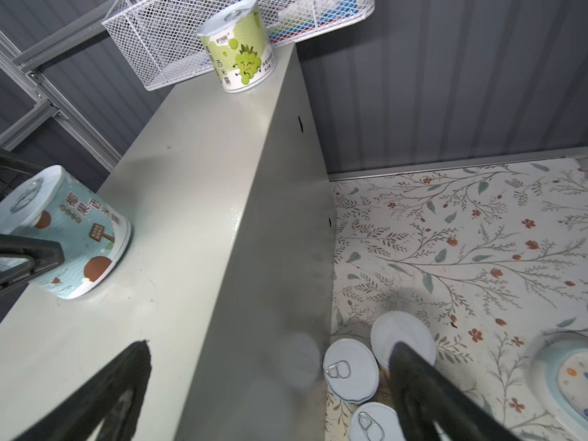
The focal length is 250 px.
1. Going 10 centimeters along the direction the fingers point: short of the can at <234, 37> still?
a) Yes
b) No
a) Yes
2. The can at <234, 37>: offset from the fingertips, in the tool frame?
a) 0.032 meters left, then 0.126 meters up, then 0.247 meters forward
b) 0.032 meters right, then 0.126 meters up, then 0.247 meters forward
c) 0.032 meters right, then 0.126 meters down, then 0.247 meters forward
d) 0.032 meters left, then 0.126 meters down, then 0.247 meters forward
a) 0.032 meters left, then 0.126 meters up, then 0.247 meters forward
